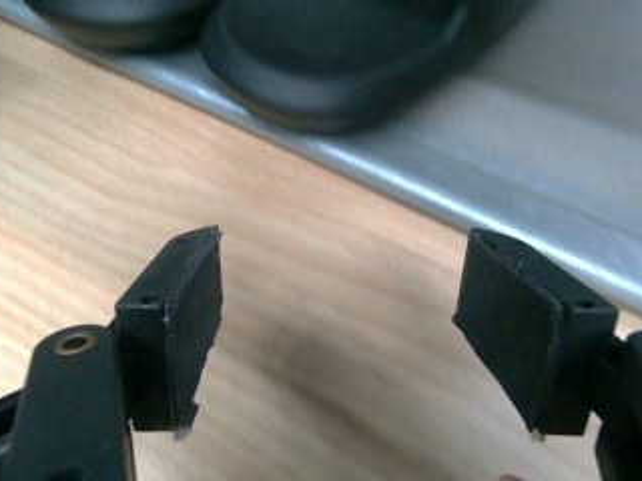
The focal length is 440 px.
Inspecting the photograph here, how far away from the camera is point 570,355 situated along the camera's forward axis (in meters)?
0.069

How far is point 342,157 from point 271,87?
3.8 cm

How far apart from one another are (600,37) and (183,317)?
25.3cm

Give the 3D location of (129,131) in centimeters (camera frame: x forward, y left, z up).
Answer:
(17.3, 7.8, 4.4)

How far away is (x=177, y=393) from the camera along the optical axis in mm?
70

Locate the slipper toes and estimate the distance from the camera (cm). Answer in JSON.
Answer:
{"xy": [346, 51], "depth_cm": 15.6}

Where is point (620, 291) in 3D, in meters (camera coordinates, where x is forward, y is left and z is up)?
(0.145, -0.096, -0.016)

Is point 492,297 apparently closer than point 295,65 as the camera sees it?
Yes

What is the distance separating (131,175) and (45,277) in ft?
0.157

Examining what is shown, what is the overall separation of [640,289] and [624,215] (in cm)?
3.5

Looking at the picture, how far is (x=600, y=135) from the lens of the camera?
188mm

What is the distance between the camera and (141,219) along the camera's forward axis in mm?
152

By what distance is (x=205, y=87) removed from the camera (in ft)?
0.588

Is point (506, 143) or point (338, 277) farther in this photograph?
point (506, 143)

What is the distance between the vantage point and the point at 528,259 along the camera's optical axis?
0.270 feet

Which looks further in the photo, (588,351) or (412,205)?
(412,205)

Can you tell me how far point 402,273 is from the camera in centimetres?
14.9

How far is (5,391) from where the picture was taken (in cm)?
11.8
